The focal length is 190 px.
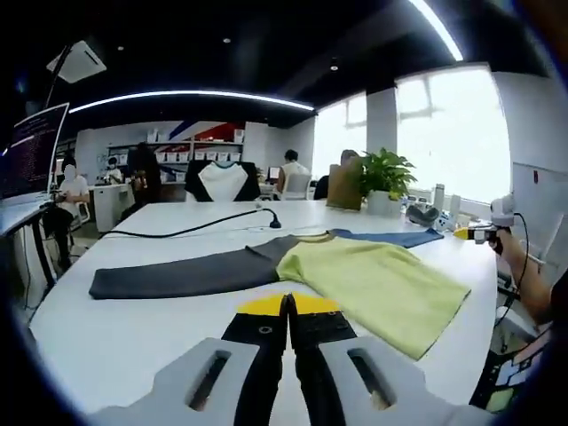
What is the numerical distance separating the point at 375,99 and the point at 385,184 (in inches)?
102.79

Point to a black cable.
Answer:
(190, 231)

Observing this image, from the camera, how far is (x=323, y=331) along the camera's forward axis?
0.06 meters

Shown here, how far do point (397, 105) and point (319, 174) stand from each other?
7.931ft

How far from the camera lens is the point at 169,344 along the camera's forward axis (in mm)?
117

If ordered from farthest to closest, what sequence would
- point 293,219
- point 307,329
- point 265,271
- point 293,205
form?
point 293,205
point 293,219
point 265,271
point 307,329

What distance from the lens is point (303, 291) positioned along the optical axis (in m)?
0.25

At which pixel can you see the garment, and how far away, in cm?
(373, 280), 27.6 cm

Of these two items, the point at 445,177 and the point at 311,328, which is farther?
the point at 445,177

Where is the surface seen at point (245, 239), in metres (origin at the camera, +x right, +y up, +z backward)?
(-0.111, -0.072, -0.452)

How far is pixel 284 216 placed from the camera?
2.471ft

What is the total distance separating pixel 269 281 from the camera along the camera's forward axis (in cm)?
26.7

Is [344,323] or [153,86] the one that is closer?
[344,323]

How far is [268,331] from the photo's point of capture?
66 mm

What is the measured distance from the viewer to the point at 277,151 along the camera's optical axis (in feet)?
17.71

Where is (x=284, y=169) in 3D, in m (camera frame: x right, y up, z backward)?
(-0.083, 0.602, -2.689)

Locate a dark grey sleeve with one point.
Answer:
(177, 275)

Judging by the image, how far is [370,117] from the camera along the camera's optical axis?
2.73m

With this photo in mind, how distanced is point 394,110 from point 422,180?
3.845 ft

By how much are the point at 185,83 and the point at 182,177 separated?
2473 mm
